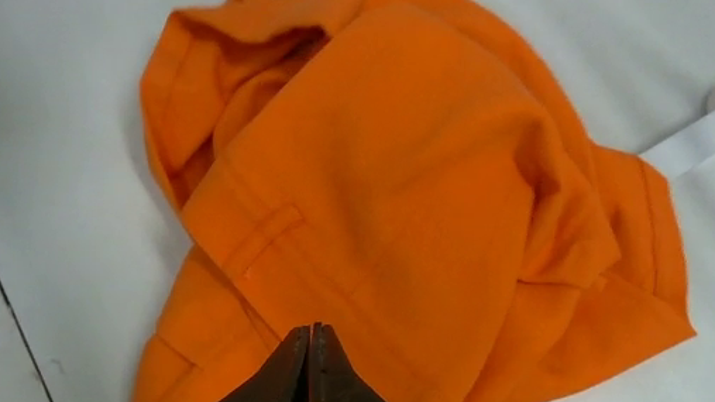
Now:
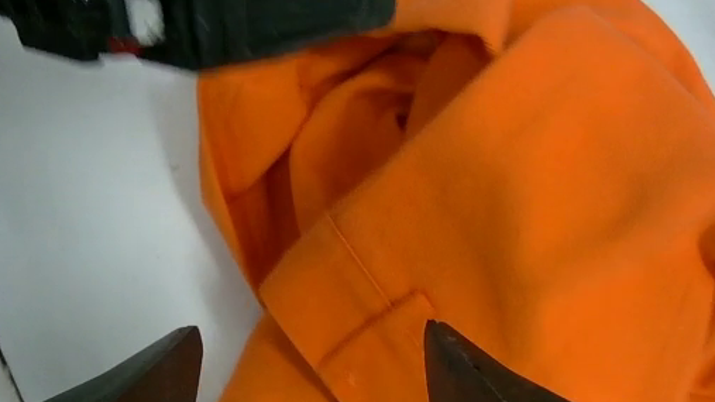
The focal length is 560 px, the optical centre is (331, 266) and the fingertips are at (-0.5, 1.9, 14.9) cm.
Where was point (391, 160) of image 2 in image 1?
[258, 114]
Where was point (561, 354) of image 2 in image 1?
[397, 236]
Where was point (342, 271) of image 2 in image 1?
[234, 195]
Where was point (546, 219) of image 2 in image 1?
[373, 140]
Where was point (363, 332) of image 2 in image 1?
[253, 236]
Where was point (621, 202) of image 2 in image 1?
[429, 124]
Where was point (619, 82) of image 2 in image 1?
[428, 48]
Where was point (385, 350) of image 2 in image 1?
[271, 249]
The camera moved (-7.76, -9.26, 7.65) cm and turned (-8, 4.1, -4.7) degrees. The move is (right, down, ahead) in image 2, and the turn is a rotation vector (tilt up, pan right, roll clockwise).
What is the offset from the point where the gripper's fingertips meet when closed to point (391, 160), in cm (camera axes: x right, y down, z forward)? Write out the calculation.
Match in image 1: (258, 114)
Lens distortion: small
With the camera's turn undone = (258, 114) rotated by (8, -4.1, 4.7) degrees = (229, 16)
Parallax in x = 229 - 391 = -162 px
Pixels from centre = 229 - 331 = -102 px
Depth = (focal length × move right - pixels from centre × move ahead) / parallax = (560 × (-7.76) - (-102) × 7.65) / (-162) = (-4345.6 - (-780.3)) / (-162) = -3565.3 / (-162) = 22.0 cm
Right of the camera = (x - centre x) × depth / focal length = (391 - 331) × 22.0 / 560 = 2.4 cm
Down from the camera = (y - centre y) × depth / focal length = (160 - 266) × 22.0 / 560 = -4.2 cm
Offset = (right, down, depth) - fingertips = (2.4, -4.2, 22.0) - (-0.5, 1.9, 14.9) = (2.9, -6.1, 7.1) cm
Between the fingers? no
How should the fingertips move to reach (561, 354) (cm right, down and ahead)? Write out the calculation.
Match in image 1: (397, 236)
Lens distortion: small
With the camera's turn undone = (397, 236) rotated by (8, -4.1, 4.7) degrees = (363, 161)
Parallax in x = 363 - 561 = -198 px
Pixels from centre = 363 - 331 = 32 px
Depth = (focal length × move right - pixels from centre × move ahead) / parallax = (560 × (-7.76) - 32 × 7.65) / (-198) = (-4345.6 - 244.8) / (-198) = -4590.4 / (-198) = 23.2 cm
Right of the camera = (x - centre x) × depth / focal length = (561 - 331) × 23.2 / 560 = 9.5 cm
Down from the camera = (y - centre y) × depth / focal length = (354 - 266) × 23.2 / 560 = 3.6 cm
Offset = (right, down, depth) - fingertips = (9.5, 3.6, 23.2) - (-0.5, 1.9, 14.9) = (10.0, 1.7, 8.3) cm
Between the fingers? no
